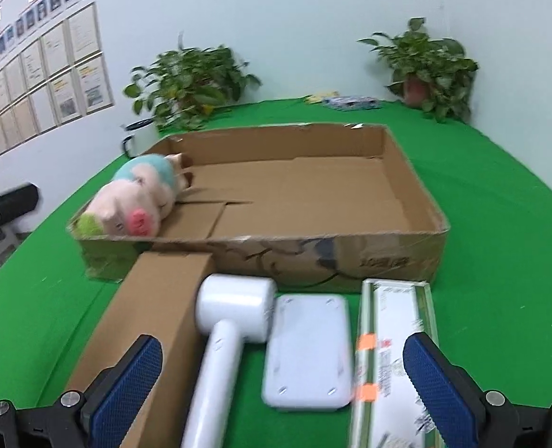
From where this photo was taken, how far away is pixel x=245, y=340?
24.0cm
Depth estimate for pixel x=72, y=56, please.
130.4cm
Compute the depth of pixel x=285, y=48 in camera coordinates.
123.3cm
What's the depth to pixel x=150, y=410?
15.1cm
